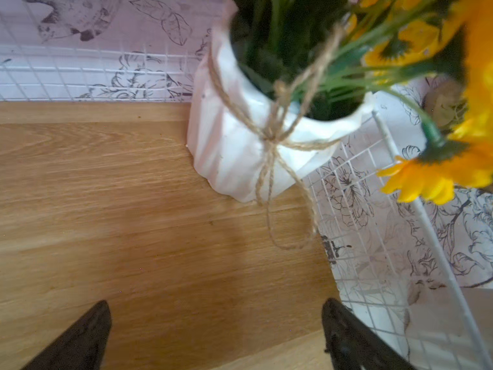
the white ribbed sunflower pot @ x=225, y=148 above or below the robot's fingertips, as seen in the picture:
above
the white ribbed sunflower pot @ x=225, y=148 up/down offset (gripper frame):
up: 2.2 inches
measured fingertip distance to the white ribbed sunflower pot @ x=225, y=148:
2.9 inches
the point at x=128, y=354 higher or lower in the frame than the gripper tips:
lower
